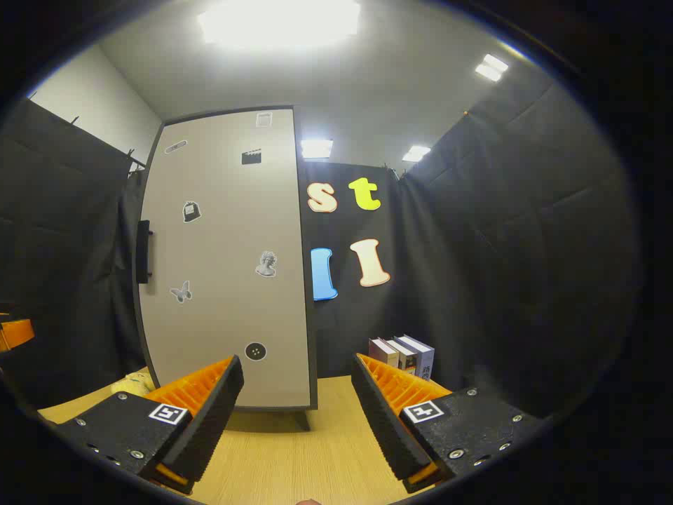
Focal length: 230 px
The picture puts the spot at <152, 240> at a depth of 43 cm.
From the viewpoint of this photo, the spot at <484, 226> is 71 cm away.
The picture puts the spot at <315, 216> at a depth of 131 cm.
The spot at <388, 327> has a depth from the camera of 112 cm.
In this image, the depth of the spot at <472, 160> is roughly 72 cm.
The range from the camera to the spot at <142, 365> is 76 cm.
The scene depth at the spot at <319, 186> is 139 cm.
